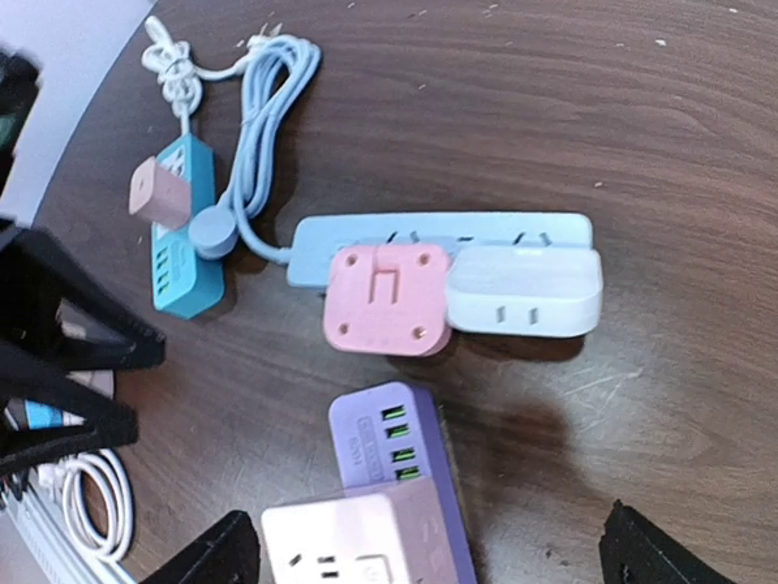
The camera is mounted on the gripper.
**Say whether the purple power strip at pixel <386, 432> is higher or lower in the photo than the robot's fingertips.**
higher

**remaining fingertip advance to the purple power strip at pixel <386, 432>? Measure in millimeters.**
approx. 109 millimeters

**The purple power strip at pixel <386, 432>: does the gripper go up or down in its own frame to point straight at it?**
down

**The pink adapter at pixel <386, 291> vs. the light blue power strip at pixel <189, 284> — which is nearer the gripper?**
the pink adapter

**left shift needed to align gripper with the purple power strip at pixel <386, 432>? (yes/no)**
yes

